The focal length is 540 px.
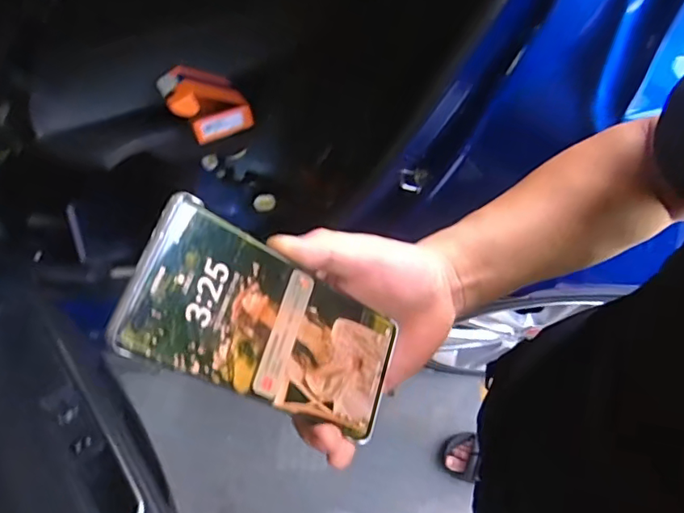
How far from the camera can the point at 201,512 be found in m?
1.32

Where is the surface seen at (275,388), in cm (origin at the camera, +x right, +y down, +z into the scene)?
(-3.4, 6.8, 28.5)

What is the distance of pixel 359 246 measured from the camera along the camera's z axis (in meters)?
0.32

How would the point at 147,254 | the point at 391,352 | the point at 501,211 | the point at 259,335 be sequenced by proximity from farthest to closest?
the point at 501,211 > the point at 391,352 > the point at 259,335 > the point at 147,254

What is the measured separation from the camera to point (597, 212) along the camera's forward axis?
0.39m

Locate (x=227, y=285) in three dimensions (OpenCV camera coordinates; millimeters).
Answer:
(-56, 14, 271)

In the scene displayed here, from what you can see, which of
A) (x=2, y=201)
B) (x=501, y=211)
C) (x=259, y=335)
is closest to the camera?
(x=259, y=335)

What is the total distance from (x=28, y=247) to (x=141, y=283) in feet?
4.64

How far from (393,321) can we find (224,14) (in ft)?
4.10

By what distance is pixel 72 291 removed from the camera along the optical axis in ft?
4.14

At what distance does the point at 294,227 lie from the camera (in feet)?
3.93

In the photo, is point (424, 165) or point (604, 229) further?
point (424, 165)

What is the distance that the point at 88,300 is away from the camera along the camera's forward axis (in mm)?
1281

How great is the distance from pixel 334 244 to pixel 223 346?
3.39 inches

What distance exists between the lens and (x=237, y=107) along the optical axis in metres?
1.09

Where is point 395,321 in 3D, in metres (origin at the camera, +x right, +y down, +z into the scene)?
(0.035, 0.042, 0.348)

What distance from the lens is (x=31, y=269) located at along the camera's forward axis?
1233 millimetres

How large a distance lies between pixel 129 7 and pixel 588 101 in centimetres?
113.8

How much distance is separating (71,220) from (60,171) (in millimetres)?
135

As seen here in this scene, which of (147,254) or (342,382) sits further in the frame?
(342,382)

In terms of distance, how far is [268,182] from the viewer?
49.70 inches

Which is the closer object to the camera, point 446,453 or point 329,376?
point 329,376

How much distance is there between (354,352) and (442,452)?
1.19 metres
